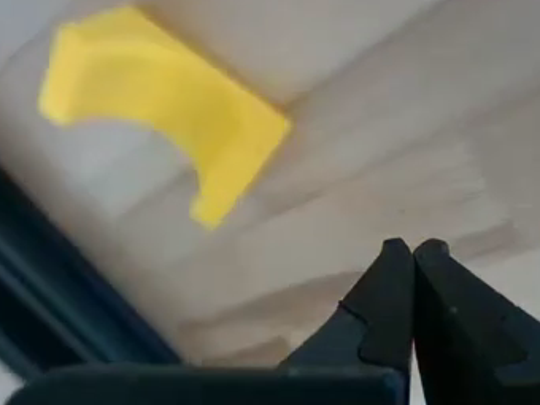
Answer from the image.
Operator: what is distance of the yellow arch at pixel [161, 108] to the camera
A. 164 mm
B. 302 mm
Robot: A
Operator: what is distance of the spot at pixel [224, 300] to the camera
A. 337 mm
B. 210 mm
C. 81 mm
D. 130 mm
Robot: B
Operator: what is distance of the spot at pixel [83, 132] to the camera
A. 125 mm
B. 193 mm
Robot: B
